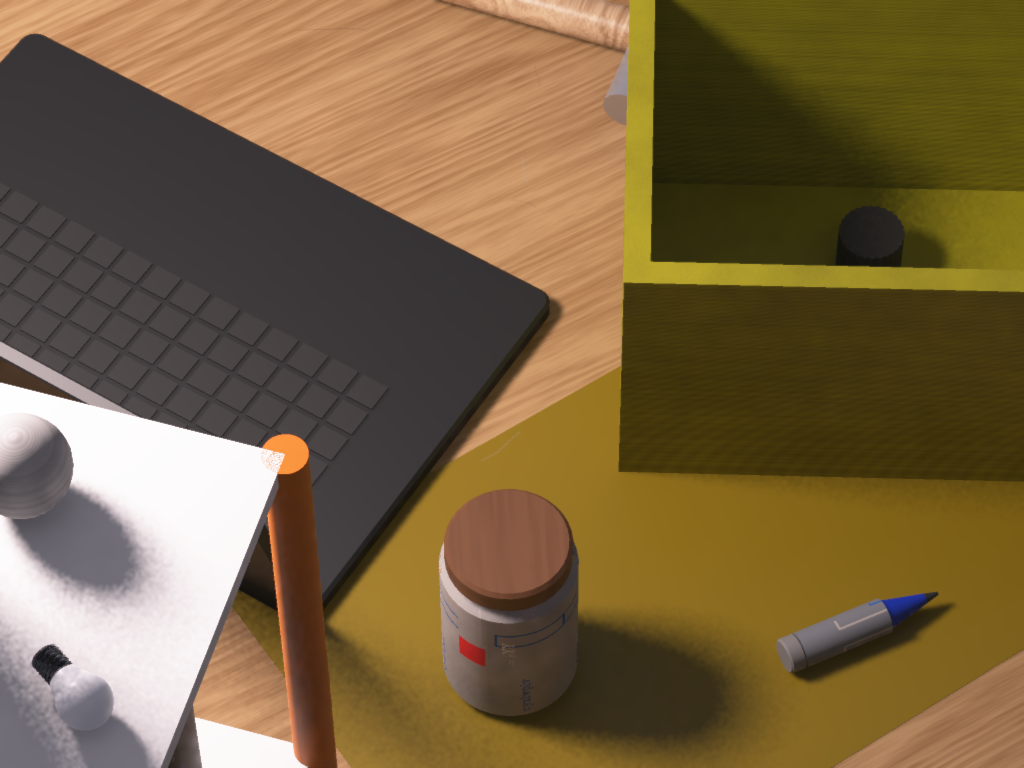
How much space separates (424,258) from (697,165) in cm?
15.9

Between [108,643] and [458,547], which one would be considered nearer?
[108,643]

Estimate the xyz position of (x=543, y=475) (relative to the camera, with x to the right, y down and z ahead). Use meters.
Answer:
(0.016, 0.048, 2.059)

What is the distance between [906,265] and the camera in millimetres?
2129

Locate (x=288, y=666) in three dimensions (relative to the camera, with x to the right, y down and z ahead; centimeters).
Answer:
(-9.2, 11.6, 162.3)

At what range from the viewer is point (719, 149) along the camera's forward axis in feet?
7.003

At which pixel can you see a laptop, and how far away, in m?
[237, 296], 2.110 m

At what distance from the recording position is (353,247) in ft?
6.979

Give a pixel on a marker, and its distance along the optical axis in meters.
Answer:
(847, 630), 1.984 meters

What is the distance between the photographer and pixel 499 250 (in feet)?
7.024

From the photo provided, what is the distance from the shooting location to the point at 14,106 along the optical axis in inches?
85.95

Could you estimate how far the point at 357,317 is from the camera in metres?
2.101

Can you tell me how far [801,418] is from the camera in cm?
201.2

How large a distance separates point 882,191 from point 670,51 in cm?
16.5

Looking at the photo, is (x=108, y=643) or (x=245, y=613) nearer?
(x=108, y=643)

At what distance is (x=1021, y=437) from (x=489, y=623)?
0.311m

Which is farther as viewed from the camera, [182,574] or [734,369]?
[734,369]

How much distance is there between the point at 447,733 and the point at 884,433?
27.3 cm

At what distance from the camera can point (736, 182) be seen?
215.9 cm
